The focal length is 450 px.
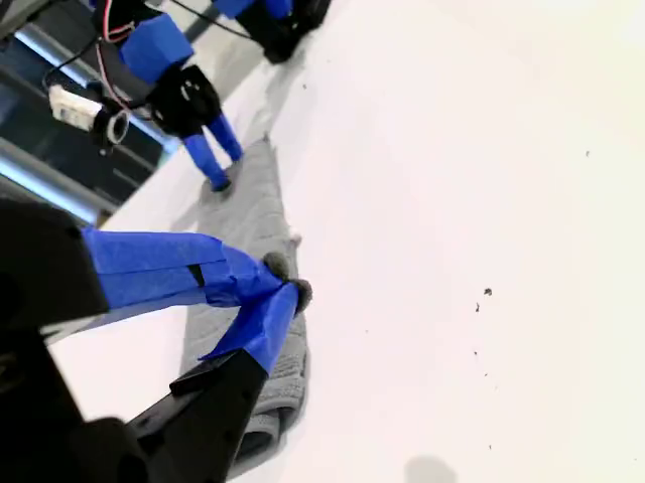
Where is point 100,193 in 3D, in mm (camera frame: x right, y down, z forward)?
(-1219, -255, 2470)

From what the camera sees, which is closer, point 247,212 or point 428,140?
point 428,140

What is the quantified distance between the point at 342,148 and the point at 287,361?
188 millimetres

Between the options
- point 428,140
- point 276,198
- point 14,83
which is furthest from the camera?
point 14,83

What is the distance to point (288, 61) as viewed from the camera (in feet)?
1.934

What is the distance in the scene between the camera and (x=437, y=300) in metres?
0.221

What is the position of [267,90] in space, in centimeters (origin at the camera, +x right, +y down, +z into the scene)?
(-7.5, -19.3, 58.2)

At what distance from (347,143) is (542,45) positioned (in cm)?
15.2

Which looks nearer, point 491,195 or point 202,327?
point 491,195

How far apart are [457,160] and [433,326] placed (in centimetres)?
10.6

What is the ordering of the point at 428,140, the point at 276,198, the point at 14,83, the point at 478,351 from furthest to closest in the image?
1. the point at 14,83
2. the point at 276,198
3. the point at 428,140
4. the point at 478,351

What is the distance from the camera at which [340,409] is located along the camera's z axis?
224mm

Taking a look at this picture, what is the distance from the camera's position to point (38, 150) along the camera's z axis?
2.319 meters

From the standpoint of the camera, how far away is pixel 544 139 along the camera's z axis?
234mm

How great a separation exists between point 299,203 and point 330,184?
3.2cm

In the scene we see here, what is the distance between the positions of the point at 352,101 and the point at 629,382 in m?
0.316

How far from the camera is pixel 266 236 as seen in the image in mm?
358

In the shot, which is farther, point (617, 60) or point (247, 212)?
point (247, 212)

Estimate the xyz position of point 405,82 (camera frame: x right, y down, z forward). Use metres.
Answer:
(0.063, -0.126, 0.361)

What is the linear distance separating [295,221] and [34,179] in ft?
7.897

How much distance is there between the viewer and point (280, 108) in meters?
0.519

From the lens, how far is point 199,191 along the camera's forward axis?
54.4cm

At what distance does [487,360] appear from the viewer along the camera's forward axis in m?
0.188
